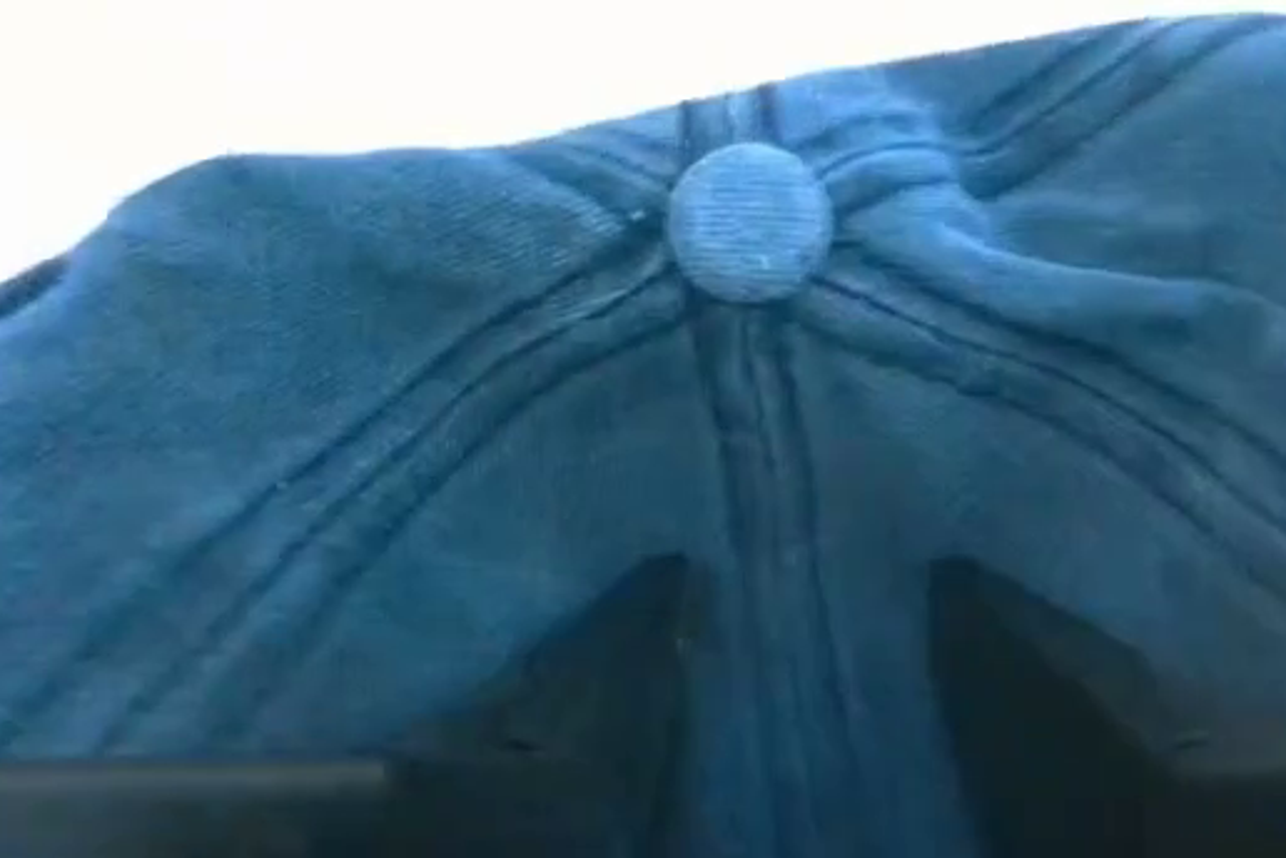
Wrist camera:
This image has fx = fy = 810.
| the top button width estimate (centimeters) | 2 |
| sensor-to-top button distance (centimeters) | 10 |
